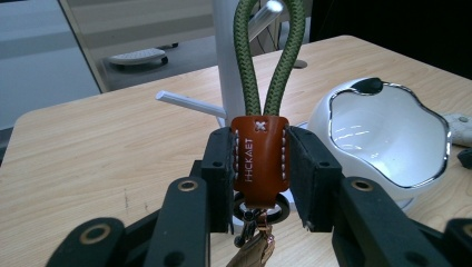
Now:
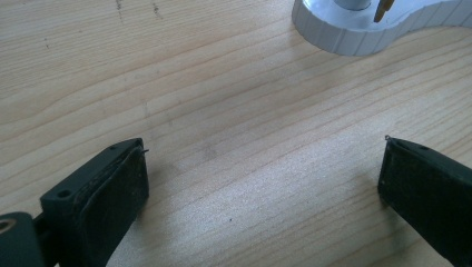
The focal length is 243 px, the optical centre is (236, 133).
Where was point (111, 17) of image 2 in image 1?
[121, 213]
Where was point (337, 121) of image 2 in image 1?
out of view
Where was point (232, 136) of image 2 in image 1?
out of view
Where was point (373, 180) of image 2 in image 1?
out of view
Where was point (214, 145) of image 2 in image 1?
out of view
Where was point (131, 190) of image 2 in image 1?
on the gripper
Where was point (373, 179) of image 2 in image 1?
out of view
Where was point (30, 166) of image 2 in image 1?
out of view
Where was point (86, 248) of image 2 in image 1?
on the gripper
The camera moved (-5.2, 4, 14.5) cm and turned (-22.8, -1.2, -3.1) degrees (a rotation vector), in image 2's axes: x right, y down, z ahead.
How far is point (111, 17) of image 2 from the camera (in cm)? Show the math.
In image 1: (121, 213)
Lens distortion: small
Without the rotation = (121, 213) rotated by (22.8, 1.2, 3.1) degrees = (131, 108)
Shift in y = 108 − 17 = 91 px
Pixels from centre = 108 − 133 = -25 px
Depth = (focal length × move down − pixels from centre × move ahead) ÷ shift = (243 × 4 − (-25) × 14.5) ÷ 91 = (972 − (-362.5)) ÷ 91 = 1334.5 ÷ 91 = 14.7 cm
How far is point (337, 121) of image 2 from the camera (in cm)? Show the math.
In image 1: out of view, so can't triangulate
Depth ≈ 11.0 cm
